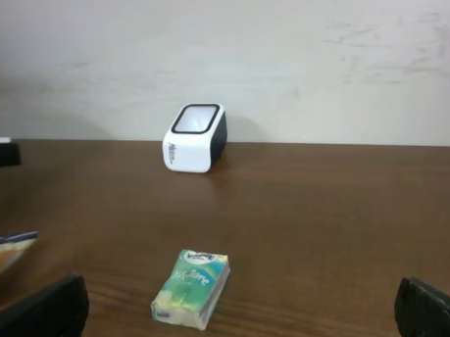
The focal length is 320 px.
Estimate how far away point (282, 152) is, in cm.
60.2
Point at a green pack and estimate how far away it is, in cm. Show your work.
Pixel: (185, 302)
Edge pixels: (175, 324), (205, 253)
Size in the image = √((205 - 175)² + (324 - 253)²) = 77 px
Real size ≈ 7.1 cm
Distance from the camera = focal length × real size / size in the image = 320 × 7.1 / 77 = 29.5 cm
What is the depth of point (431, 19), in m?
0.473
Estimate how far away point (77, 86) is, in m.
0.708
